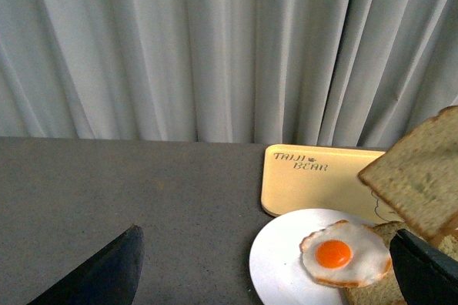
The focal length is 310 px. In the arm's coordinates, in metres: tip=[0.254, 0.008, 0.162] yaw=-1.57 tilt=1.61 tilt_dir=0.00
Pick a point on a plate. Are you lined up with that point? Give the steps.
Plate: pixel (284, 292)
Going straight down, the gripper lands: below the picture
Offset right in the picture ≈ 0.052 m
Offset up in the picture ≈ 0.166 m
Picture right, in the arm's axes = (cos(yaw), sin(yaw)) = (cos(-1.57), sin(-1.57)) = (0.001, -1.000)
Picture up, in the arm's axes = (-sin(yaw), cos(yaw)) = (1.000, 0.001)
Move = offset right · picture right + offset up · picture up = 0.052 · (0.001, -1.000) + 0.166 · (1.000, 0.001) = (0.166, -0.052) m
Target = tip + move = (0.254, 0.008) + (0.166, -0.052) = (0.420, -0.044) m
Distance to move = √(0.166² + (-0.052)²) = 0.174 m
Lined up (within 0.02 m)? 0.174 ≥ 0.02, so no
